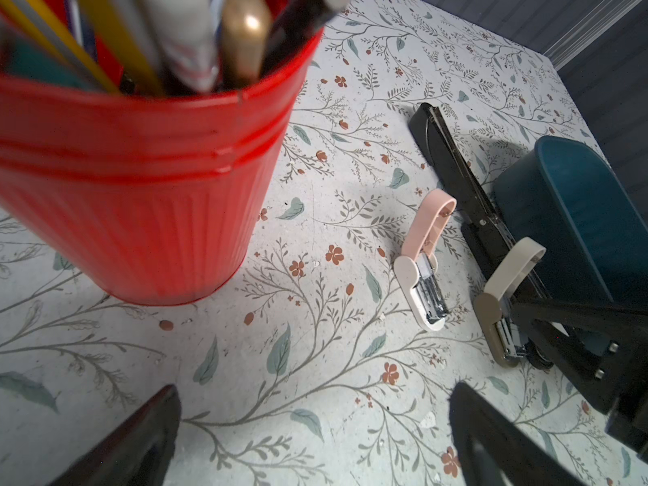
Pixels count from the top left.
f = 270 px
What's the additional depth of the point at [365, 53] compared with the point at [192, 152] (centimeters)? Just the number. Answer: 30.0
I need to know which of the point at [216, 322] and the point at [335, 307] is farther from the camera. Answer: point at [335, 307]
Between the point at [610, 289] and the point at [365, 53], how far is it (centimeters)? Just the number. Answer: 42.6
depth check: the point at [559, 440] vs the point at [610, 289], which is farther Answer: point at [610, 289]
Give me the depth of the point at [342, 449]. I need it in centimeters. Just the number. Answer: 18.0
